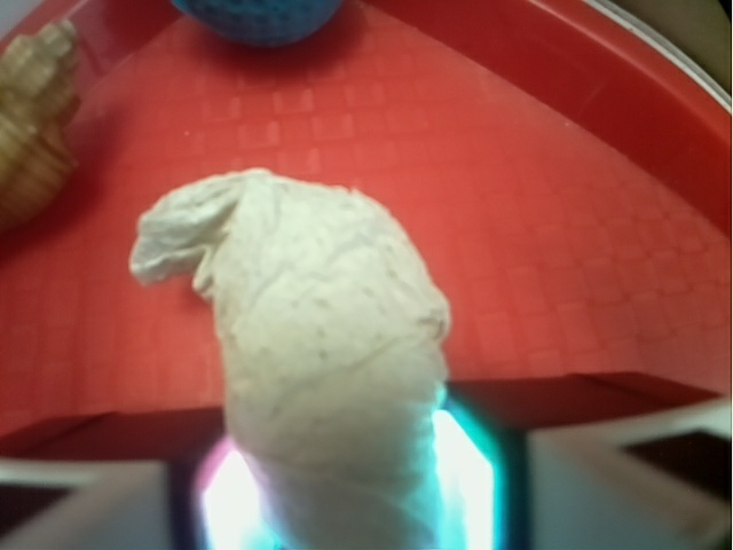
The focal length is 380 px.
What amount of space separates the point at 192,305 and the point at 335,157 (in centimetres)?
4.2

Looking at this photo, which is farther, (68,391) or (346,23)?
(346,23)

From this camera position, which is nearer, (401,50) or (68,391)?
(68,391)

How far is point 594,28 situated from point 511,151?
0.030 m

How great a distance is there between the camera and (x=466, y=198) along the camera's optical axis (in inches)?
3.11

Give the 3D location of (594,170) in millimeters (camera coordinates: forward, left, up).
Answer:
(83, -56, 25)

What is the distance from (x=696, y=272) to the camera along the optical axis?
78 millimetres

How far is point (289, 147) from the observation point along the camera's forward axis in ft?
0.264

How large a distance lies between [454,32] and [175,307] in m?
0.088

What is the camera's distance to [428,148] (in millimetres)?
82

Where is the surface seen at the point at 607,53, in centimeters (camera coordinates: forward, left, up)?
(7.3, -5.4, 4.8)

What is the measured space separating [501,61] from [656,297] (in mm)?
63

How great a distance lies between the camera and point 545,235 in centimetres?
7.8

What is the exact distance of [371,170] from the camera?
3.14 inches

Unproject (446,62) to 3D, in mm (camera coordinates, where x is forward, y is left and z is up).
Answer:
(88, -24, 52)

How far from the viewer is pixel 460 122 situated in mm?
84

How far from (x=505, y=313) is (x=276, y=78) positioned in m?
0.072

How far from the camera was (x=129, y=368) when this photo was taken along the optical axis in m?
0.067

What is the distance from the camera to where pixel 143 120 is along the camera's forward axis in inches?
3.17

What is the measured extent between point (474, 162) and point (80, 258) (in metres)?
0.084
